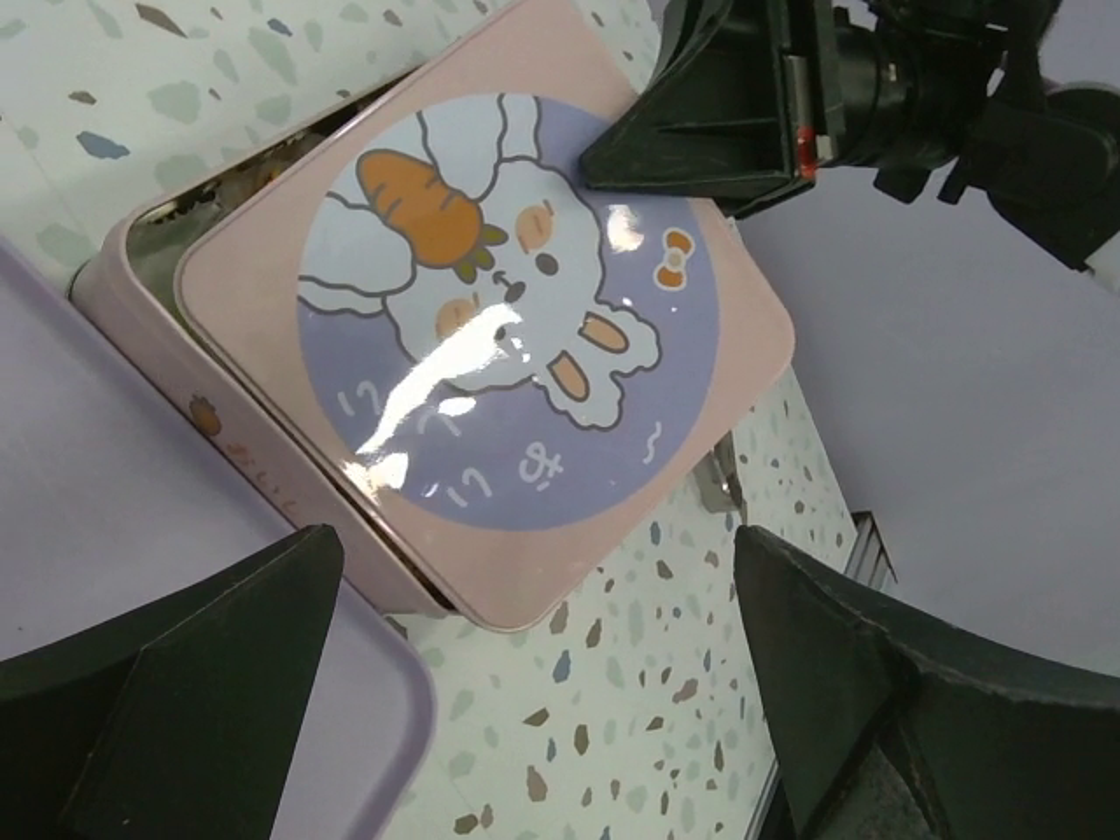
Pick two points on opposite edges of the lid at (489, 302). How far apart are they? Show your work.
True size ≈ 18.1 cm
Edge pixels: (350, 126), (651, 506)
Apparent size = sqrt((651 - 350)^2 + (506 - 126)^2) = 485 px
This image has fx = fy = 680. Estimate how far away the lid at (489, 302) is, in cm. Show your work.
Distance from the camera = focal length * true size / apparent size = 680 * 18.1 / 485 = 25.4 cm
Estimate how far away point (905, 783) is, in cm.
7.5
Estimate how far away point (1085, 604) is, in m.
0.684
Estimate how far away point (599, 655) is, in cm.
40.0
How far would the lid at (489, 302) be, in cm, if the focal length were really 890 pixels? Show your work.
Distance from the camera = focal length * true size / apparent size = 890 * 18.1 / 485 = 33.2 cm
